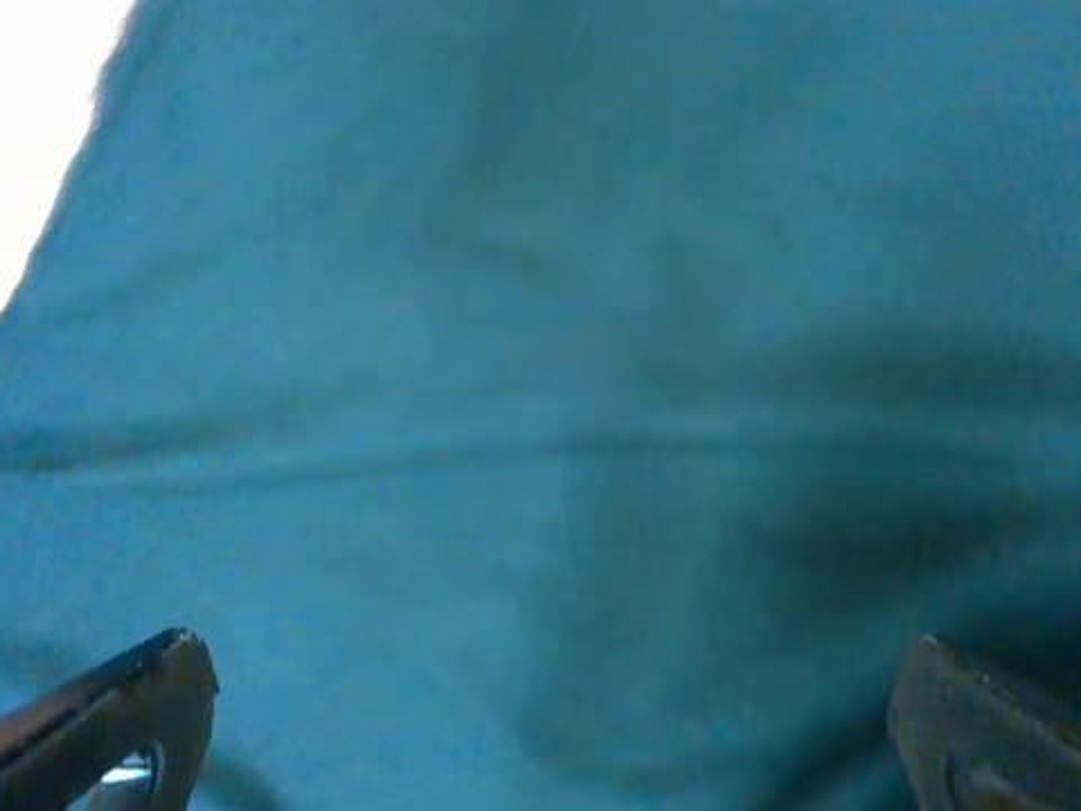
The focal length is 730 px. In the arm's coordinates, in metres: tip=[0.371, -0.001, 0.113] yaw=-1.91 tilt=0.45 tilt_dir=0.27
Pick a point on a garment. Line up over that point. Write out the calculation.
Garment: pixel (600, 357)
Going straight down, the gripper lands at: (669, 497)
Error right in the picture ≈ -0.022 m
Error up in the picture ≈ 0.041 m
Picture right, in the arm's axes = (cos(yaw), sin(yaw)) = (cos(-1.91), sin(-1.91)) = (-0.333, -0.943)
Picture up, in the arm's axes = (-sin(yaw), cos(yaw)) = (0.943, -0.333)
Move = error right · picture right + error up · picture up = -0.022 · (-0.333, -0.943) + 0.041 · (0.943, -0.333) = (0.046, 0.007) m
Target = tip + move = (0.371, -0.001) + (0.046, 0.007) = (0.417, 0.006) m
Length of the move = √(0.046² + 0.007²) = 0.047 m
Lined up before moving (within 0.02 m)? 0.047 ≥ 0.02, so no
